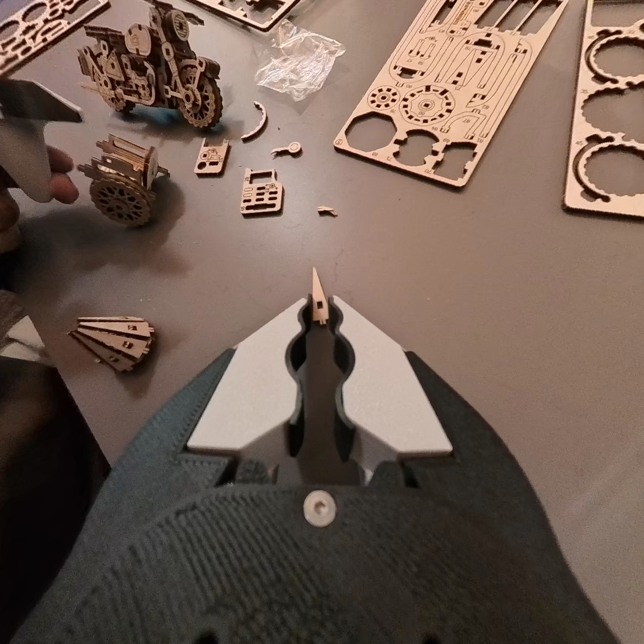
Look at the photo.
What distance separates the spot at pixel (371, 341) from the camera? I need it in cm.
Approx. 9.8 centimeters.
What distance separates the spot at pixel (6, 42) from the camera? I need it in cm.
Approx. 29.1 centimeters.
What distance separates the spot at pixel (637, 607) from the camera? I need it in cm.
Approx. 10.3 centimeters.
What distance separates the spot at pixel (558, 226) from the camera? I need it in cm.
Approx. 14.6 centimeters.
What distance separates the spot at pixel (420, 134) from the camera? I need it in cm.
Approx. 17.6 centimeters.
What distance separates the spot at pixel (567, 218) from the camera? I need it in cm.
Approx. 14.6 centimeters.
